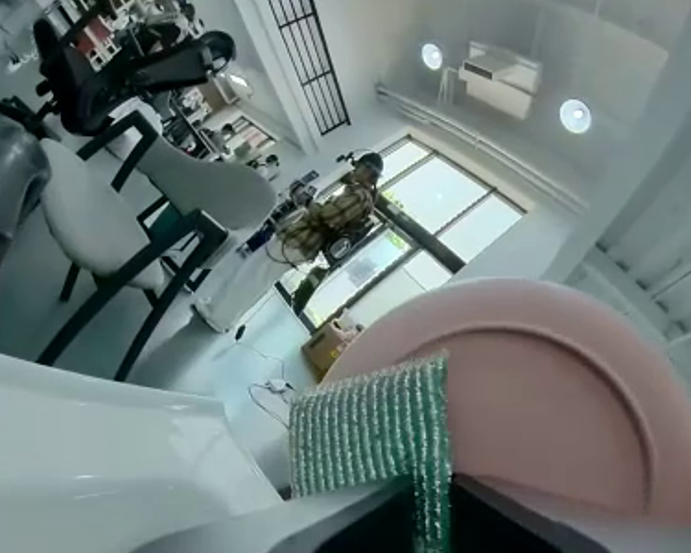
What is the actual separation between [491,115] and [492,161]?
94.0 centimetres

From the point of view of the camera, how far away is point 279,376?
2102 mm

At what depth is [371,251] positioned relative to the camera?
4.937m

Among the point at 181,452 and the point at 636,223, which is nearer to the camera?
the point at 181,452

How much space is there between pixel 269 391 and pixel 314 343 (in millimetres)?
1666

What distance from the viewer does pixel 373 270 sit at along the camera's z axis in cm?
474.2

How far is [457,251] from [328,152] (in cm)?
345.4

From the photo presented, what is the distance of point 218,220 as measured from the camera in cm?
79.8

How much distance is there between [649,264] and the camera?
1264mm

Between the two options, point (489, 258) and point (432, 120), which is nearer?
point (489, 258)

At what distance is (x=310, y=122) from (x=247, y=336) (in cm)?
496.5

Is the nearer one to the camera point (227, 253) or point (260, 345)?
point (227, 253)

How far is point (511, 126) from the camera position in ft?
14.308

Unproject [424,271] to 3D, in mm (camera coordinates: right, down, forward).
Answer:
(1262, -100, 4419)

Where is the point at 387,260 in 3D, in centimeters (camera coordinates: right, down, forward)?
(70.1, -27.5, 474.0)

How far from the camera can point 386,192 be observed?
543.7 cm

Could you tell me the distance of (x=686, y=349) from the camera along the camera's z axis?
1044mm
